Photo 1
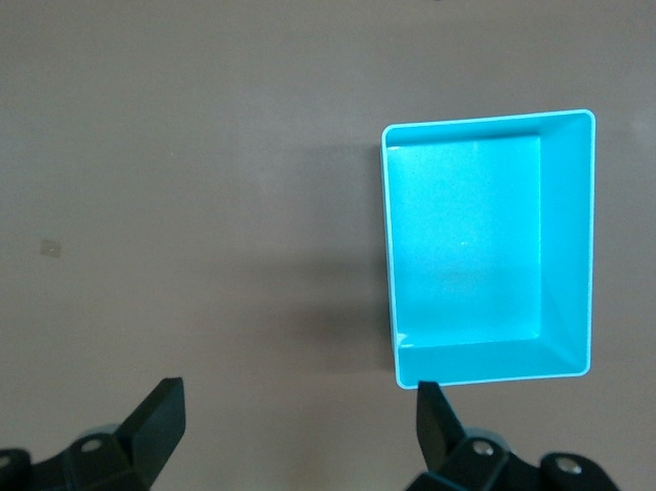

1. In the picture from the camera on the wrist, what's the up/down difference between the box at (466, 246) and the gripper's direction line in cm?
Up 1.5 centimetres
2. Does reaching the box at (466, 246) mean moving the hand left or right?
Right
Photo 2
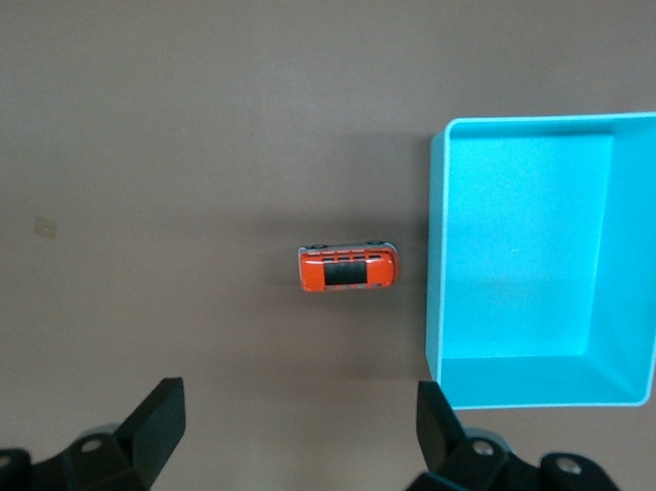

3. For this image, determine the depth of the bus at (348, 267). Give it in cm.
46.0 centimetres
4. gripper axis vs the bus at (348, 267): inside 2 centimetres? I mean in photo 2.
No
